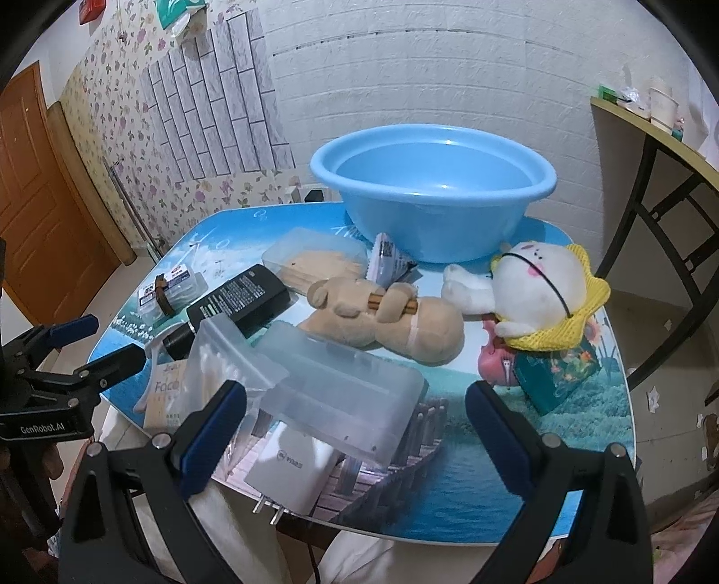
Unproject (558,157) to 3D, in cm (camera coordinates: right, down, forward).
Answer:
(55.5, -40.0, 52.7)

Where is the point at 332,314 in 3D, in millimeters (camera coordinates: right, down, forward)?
(-16, 7, 180)

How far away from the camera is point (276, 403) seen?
151mm

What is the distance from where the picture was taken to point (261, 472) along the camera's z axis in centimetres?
12.5

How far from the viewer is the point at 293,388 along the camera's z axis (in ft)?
0.509

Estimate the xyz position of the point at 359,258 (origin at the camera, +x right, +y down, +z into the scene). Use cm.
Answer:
(0.2, -4.1, 25.0)

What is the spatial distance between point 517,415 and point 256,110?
953 millimetres

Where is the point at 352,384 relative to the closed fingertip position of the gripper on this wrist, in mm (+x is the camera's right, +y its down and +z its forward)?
(-4, 10, 24)

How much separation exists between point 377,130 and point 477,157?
0.458 ft

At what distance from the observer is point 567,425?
13.5cm

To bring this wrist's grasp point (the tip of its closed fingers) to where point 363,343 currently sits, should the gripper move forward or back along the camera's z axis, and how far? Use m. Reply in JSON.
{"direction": "forward", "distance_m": 0.050}

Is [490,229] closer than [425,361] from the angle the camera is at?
No

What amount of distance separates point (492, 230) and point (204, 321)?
0.784ft

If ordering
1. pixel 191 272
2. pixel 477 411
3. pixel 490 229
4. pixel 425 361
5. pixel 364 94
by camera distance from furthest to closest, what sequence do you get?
pixel 364 94, pixel 191 272, pixel 490 229, pixel 425 361, pixel 477 411

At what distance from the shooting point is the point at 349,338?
0.178 m

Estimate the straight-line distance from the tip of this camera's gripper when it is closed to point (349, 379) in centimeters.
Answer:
2.8

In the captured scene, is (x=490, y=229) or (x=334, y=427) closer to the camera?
(x=334, y=427)

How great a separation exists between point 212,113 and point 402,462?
1071 millimetres

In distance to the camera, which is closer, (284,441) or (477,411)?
(477,411)

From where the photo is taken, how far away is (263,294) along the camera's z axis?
0.226m

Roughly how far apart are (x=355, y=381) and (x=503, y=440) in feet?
0.313

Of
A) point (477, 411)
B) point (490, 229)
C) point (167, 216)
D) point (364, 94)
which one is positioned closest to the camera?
point (477, 411)

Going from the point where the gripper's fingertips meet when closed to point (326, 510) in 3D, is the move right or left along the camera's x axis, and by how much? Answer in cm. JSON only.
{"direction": "left", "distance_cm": 1.9}

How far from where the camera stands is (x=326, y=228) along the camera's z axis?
33.0 centimetres

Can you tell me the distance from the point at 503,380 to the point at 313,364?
132 millimetres

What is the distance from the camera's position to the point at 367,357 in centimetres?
16.4

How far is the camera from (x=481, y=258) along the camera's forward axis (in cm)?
25.7
